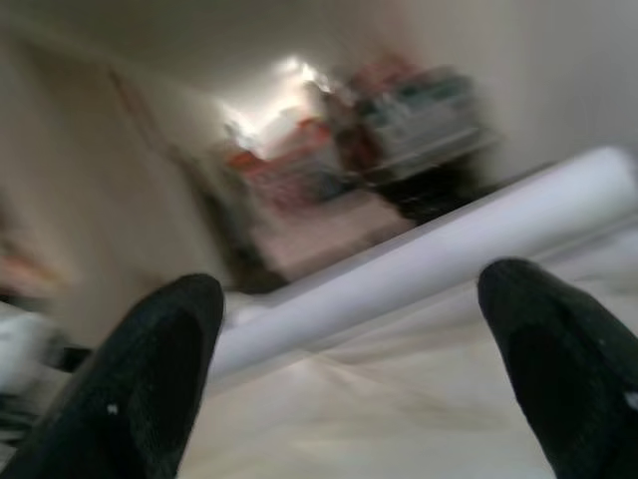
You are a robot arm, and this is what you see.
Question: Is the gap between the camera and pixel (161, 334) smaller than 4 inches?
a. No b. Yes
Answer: b

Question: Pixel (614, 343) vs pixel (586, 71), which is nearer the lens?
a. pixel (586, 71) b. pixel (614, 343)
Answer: b

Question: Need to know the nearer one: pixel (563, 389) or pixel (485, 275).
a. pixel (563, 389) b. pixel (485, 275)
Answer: a

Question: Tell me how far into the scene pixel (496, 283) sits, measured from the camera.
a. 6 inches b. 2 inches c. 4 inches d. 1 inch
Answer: c

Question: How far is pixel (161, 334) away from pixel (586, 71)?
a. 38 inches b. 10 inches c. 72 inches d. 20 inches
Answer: a

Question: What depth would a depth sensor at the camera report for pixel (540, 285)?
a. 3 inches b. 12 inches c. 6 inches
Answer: a

